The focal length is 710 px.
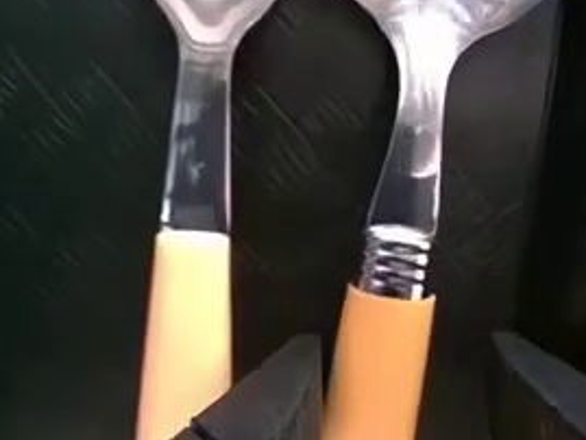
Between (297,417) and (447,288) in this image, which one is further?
(447,288)

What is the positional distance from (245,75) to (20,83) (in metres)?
0.033

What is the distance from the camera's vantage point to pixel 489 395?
10.2 centimetres

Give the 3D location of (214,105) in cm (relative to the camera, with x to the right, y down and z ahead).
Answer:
(-1.1, -1.6, 10.0)

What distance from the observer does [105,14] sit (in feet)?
0.342

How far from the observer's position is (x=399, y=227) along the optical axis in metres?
0.102

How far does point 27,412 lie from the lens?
0.115m

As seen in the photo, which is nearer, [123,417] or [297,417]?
[297,417]

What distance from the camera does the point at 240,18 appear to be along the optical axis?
9.8 cm

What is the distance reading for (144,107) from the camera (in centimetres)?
10.7

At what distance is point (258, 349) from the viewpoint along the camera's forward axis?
0.112 metres

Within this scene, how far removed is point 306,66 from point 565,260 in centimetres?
4.9

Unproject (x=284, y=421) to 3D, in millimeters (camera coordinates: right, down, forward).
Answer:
(-1, 21, 73)

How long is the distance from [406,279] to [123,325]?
4.5cm

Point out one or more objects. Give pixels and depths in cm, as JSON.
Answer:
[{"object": "fork", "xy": [186, 88], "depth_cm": 10.0}, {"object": "spoon", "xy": [430, 44], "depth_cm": 9.9}]

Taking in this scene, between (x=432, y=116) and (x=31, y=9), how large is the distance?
59mm

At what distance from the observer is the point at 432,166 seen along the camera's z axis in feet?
0.336
